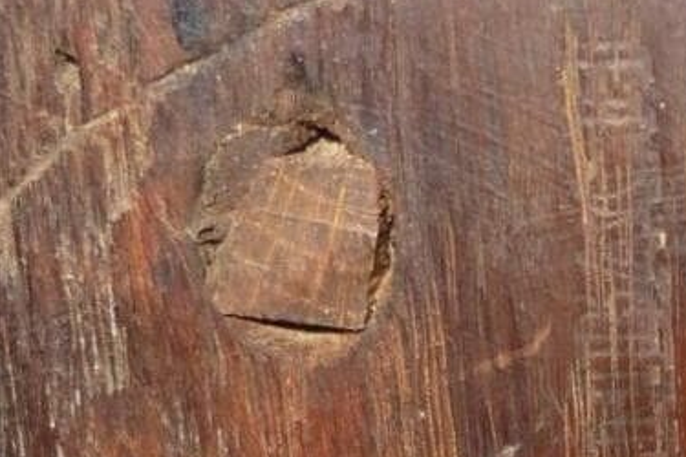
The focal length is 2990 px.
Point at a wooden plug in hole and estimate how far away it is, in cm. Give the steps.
Location: (295, 231)
Opposite edges: (253, 127), (335, 331)
Span in pixels = √((335 - 253)² + (331 - 127)²) = 220 px
Real span ≈ 1.1 cm
Distance = focal length · real span / span in pixels = 2990 · 1.1 / 220 = 15.0 cm
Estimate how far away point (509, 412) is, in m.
0.14
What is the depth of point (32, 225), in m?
0.14
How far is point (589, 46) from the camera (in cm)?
13.7
